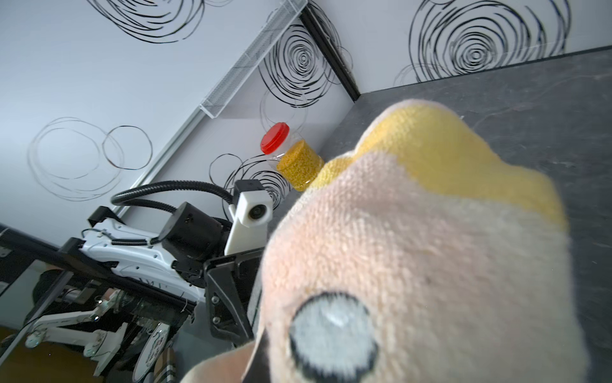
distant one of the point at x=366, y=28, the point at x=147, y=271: the point at x=366, y=28
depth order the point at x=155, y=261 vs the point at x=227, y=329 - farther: the point at x=155, y=261
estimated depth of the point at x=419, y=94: 61.3 centimetres
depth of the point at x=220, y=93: 64.9 centimetres
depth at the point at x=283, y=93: 79.0 centimetres
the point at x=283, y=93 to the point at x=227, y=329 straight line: 74.2 centimetres
